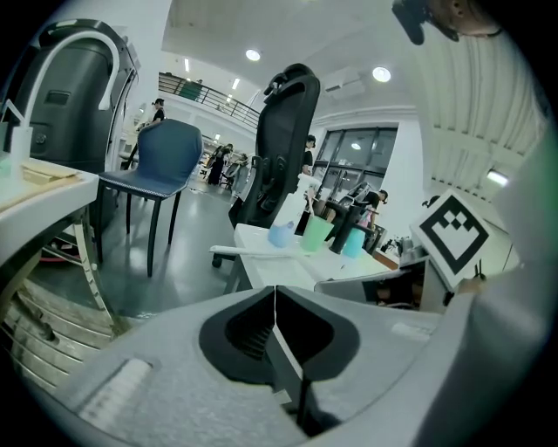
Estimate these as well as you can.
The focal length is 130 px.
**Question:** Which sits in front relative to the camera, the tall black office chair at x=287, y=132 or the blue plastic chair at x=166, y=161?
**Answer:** It's the tall black office chair.

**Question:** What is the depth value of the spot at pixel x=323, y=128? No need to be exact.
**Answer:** Its depth is about 485 centimetres.

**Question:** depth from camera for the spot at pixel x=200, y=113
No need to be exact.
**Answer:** Roughly 342 centimetres.

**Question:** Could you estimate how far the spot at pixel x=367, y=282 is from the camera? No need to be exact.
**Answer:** It's about 10 centimetres away.

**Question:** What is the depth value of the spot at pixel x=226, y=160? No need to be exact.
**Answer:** I'd say 359 centimetres.

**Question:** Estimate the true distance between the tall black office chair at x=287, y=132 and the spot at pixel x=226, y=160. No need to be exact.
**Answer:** About 385 centimetres apart.

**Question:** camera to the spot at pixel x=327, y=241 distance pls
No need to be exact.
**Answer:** About 49 centimetres from the camera.

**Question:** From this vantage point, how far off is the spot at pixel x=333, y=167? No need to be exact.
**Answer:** That's 470 centimetres.

